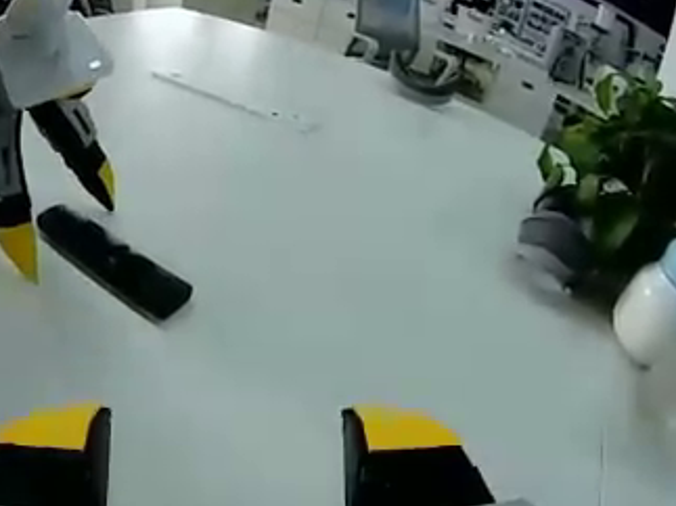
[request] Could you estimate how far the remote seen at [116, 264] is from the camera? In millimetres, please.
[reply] 305 mm
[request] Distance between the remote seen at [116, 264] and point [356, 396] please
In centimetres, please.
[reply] 20.5 cm
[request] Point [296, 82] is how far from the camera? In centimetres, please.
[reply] 80.4 cm
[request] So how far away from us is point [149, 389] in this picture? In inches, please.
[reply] 9.8 in
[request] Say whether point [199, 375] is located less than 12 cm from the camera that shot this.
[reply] No
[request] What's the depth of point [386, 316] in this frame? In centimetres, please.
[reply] 37.2 cm
